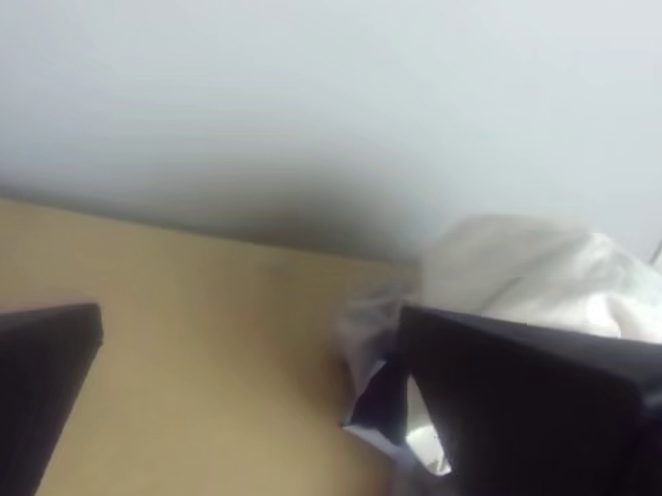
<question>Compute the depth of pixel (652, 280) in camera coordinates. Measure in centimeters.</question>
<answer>26.1</answer>
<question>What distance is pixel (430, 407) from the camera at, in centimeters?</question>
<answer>10.0</answer>
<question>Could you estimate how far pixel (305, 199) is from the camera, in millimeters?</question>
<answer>625</answer>
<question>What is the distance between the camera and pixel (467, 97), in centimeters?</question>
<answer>54.4</answer>
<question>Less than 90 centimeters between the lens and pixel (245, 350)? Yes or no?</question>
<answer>Yes</answer>
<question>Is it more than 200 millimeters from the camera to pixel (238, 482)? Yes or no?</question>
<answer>Yes</answer>
